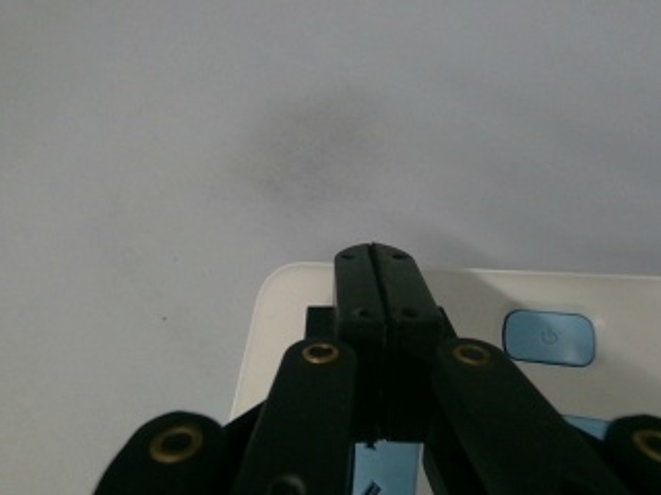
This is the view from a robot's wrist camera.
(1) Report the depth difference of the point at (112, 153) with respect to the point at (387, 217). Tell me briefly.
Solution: By about 6.3 cm.
